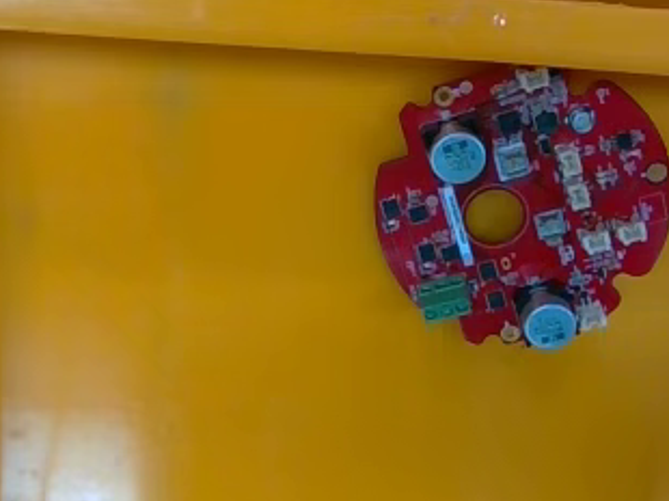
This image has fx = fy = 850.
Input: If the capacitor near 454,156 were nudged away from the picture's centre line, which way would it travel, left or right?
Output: Right
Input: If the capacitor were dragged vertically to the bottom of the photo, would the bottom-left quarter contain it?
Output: No
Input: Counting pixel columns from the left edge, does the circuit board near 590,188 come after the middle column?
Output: Yes
